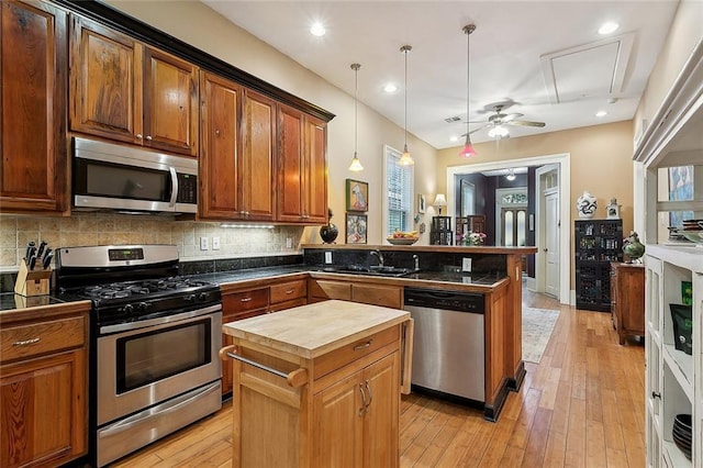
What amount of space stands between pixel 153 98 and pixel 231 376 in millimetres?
2081

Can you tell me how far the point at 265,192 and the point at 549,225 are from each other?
20.8 ft

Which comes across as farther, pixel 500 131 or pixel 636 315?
pixel 500 131

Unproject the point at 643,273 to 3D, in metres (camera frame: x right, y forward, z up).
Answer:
(3.27, 3.91, -0.44)

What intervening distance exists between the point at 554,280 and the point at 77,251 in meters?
7.59

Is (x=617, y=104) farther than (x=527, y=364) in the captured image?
Yes

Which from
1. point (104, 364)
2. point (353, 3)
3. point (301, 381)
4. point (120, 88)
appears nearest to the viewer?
point (301, 381)

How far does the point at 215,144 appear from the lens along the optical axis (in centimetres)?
285

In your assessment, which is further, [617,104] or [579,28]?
[617,104]

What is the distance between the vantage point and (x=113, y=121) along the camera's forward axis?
223cm

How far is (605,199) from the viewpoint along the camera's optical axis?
5984 millimetres

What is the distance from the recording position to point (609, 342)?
4.08 metres

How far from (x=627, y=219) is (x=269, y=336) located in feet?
22.0

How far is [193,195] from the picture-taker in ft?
8.72

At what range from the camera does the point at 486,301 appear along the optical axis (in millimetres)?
2357

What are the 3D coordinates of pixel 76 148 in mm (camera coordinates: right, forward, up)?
(-1615, 2049, 500)

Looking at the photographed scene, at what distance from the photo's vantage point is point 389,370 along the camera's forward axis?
160 cm

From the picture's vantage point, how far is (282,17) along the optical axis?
10.7 ft

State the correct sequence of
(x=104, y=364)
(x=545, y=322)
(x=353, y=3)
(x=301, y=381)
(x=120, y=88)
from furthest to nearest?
(x=545, y=322) > (x=353, y=3) > (x=120, y=88) > (x=104, y=364) > (x=301, y=381)

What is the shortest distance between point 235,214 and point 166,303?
1045 mm

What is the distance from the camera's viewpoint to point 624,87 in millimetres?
4629

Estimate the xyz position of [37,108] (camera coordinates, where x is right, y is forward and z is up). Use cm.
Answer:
(-173, 192, 69)

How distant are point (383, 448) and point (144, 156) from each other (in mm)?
2303
